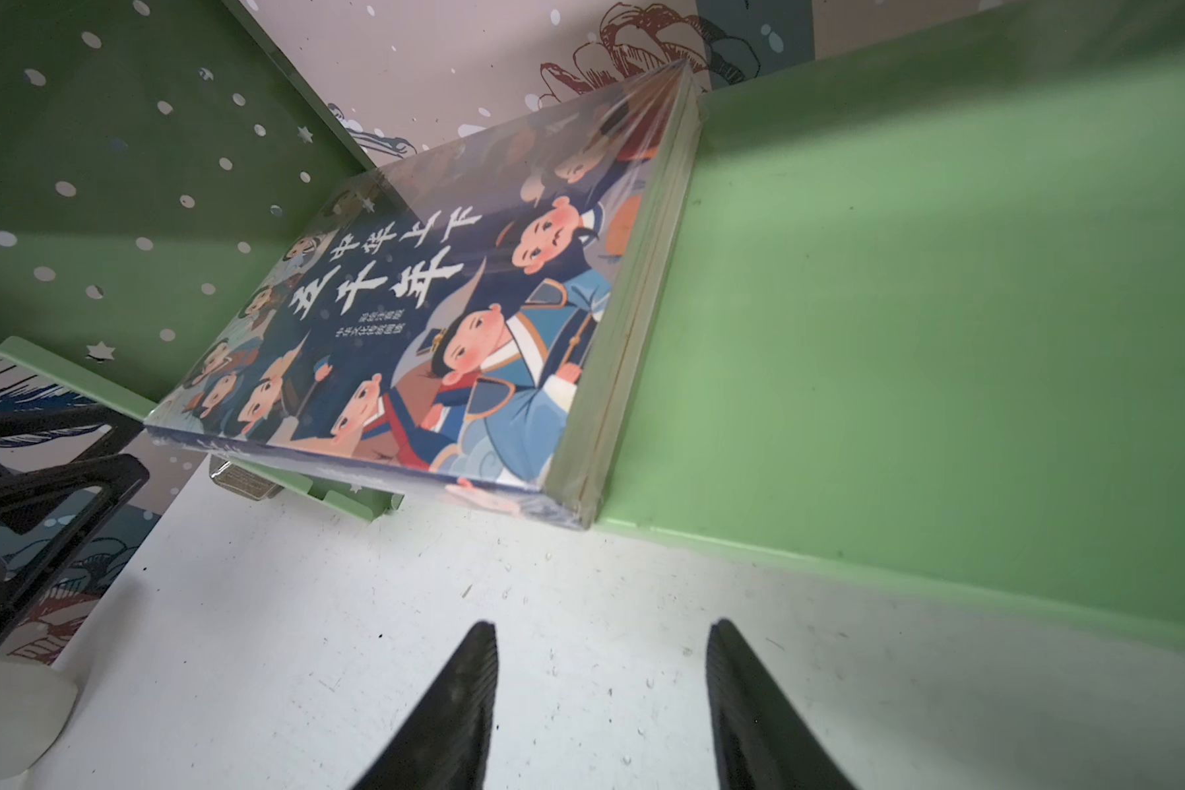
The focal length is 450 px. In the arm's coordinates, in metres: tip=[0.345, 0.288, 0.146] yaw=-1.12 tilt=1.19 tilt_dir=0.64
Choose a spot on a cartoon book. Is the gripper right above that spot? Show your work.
Cartoon book: pixel (435, 327)
Going straight down, the gripper lands at: (609, 647)
Offset right in the image ≈ -0.049 m
Offset up in the image ≈ 0.089 m
Image right, in the arm's axes = (cos(yaw), sin(yaw)) = (cos(-1.12), sin(-1.12)) = (0.436, -0.900)
Image up, in the arm's axes = (-sin(yaw), cos(yaw)) = (0.900, 0.436)
Move = offset right × image right + offset up × image up = -0.049 × (0.436, -0.900) + 0.089 × (0.900, 0.436) = (0.059, 0.083) m
New position = tip + move = (0.345, 0.288) + (0.059, 0.083) = (0.404, 0.371) m
Distance to move = √(0.059² + 0.083²) = 0.102 m
Lined up (within 0.02 m)? 0.102 ≥ 0.02, so no
